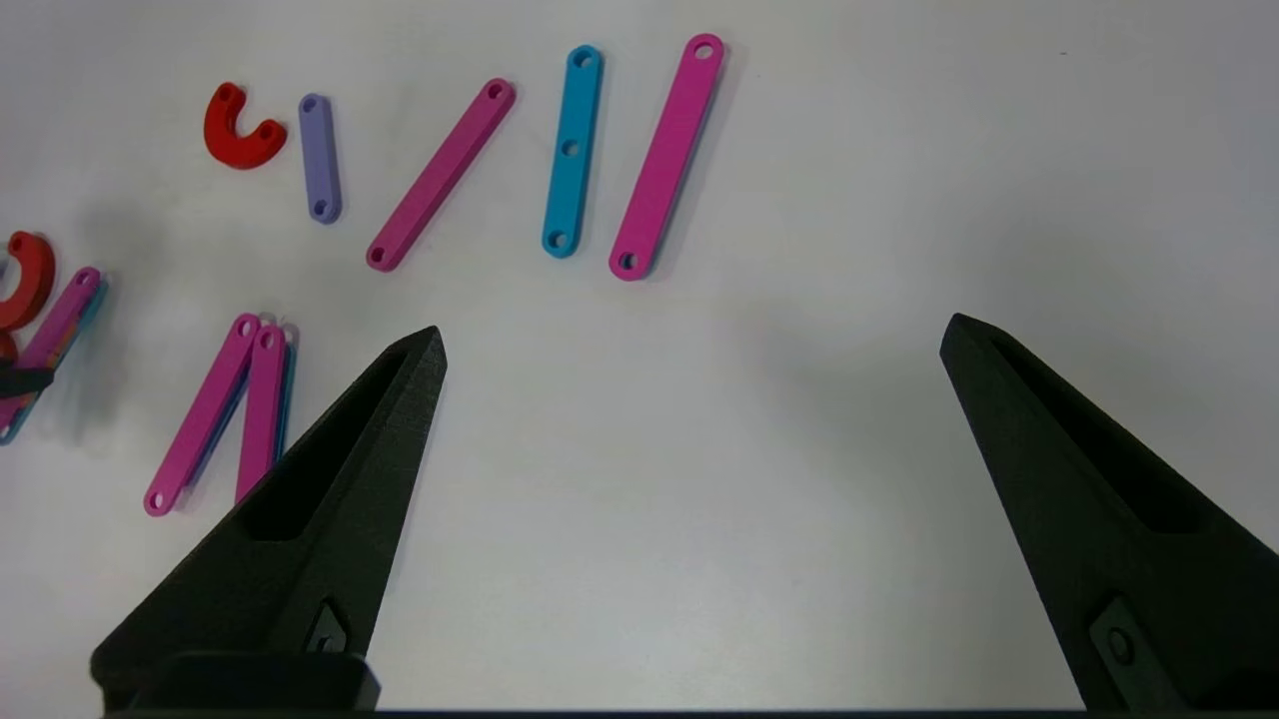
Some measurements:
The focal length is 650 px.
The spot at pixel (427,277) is 0.0 centimeters above the table.
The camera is 29.7 centimeters above the table.
